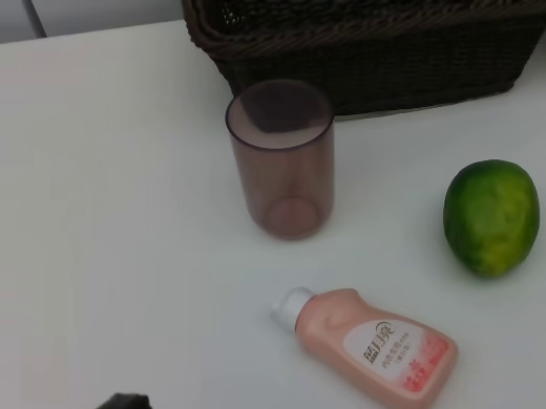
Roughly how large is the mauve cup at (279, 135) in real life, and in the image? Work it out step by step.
Actual size: about 10.9 cm
Endpoints: (279, 80), (279, 237)
Size in pixels = 237 - 80 = 157 px
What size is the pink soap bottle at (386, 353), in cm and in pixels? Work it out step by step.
Actual size: about 11.1 cm
Endpoints: (286, 296), (442, 385)
Size in pixels = sqrt((442 - 286)^2 + (385 - 296)^2) = 180 px
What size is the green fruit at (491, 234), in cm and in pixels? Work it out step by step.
Actual size: about 7.9 cm
Endpoints: (491, 160), (491, 276)
Size in pixels = 276 - 160 = 116 px
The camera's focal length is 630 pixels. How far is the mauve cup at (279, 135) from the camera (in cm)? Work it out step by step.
Depth = focal length * actual size / size in pixels = 630 * 10.9 / 157 = 43.7 cm
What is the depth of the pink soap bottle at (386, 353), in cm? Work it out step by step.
Depth = focal length * actual size / size in pixels = 630 * 11.1 / 180 = 38.9 cm
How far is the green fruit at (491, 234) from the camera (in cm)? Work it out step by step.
Depth = focal length * actual size / size in pixels = 630 * 7.9 / 116 = 42.9 cm
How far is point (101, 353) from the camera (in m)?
0.412
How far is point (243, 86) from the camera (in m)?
0.487
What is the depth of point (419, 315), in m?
0.429
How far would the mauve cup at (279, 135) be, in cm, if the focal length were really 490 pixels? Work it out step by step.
Depth = focal length * actual size / size in pixels = 490 * 10.9 / 157 = 34.0 cm
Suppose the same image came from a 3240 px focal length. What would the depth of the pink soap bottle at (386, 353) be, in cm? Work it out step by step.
Depth = focal length * actual size / size in pixels = 3240 * 11.1 / 180 = 199.8 cm
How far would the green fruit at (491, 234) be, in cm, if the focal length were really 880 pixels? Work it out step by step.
Depth = focal length * actual size / size in pixels = 880 * 7.9 / 116 = 59.9 cm
